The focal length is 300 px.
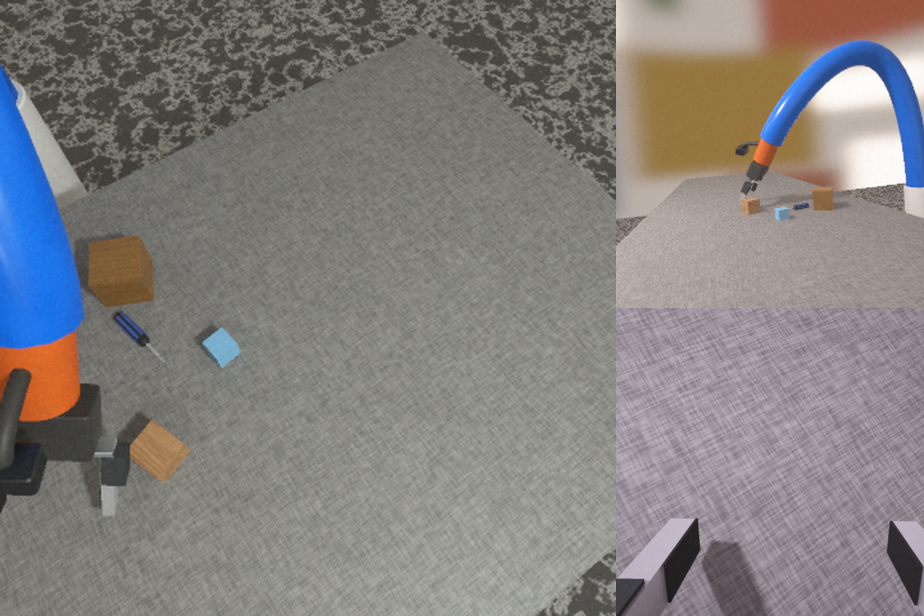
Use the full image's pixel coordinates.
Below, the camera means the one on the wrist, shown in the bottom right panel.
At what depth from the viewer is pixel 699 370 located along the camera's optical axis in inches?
7.49

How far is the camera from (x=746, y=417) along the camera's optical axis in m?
0.186

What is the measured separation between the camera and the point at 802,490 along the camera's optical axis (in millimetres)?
177

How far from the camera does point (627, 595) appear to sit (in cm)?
8.9

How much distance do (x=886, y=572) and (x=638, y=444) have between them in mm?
157

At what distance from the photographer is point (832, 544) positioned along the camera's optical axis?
0.171 meters

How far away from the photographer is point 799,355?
204mm

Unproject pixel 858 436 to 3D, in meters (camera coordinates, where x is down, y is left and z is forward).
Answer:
(-0.017, -0.058, 0.192)

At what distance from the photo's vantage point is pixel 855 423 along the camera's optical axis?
0.195 metres

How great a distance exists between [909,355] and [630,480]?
204 millimetres

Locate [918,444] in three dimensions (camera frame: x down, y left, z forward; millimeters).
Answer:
(-12, -101, 197)

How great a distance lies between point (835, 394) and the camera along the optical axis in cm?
19.9

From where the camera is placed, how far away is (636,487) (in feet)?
0.545

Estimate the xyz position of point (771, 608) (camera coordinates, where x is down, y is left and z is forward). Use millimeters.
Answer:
(76, -1, 157)
